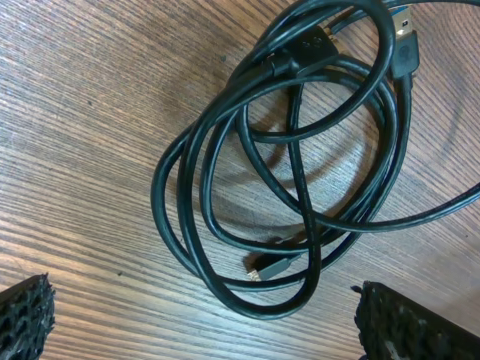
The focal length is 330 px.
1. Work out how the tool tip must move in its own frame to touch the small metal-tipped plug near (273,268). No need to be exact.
right 4 centimetres, down 6 centimetres, forward 8 centimetres
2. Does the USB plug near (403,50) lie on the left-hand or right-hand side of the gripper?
right
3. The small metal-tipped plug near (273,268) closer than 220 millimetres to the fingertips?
yep
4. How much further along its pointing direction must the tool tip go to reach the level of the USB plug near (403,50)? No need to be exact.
9 centimetres
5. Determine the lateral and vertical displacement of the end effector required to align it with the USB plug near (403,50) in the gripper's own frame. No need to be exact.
right 9 centimetres, up 6 centimetres
